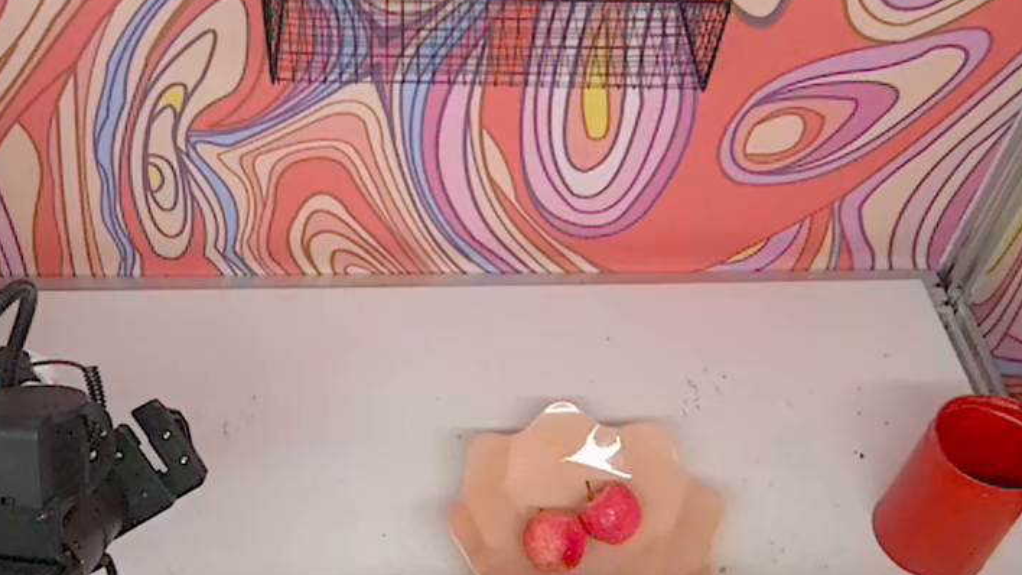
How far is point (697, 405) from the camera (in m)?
1.131
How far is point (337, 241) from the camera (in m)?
1.239
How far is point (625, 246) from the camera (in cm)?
124.5
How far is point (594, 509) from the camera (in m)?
0.975
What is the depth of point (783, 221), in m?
1.233
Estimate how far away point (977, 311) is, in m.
1.274
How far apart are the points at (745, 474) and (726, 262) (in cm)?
32.5
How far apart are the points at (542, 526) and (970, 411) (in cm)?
40.2
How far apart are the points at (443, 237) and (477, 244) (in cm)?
4.1
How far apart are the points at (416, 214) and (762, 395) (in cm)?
43.3
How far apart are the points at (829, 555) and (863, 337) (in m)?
0.311
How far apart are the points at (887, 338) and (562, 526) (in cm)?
50.3
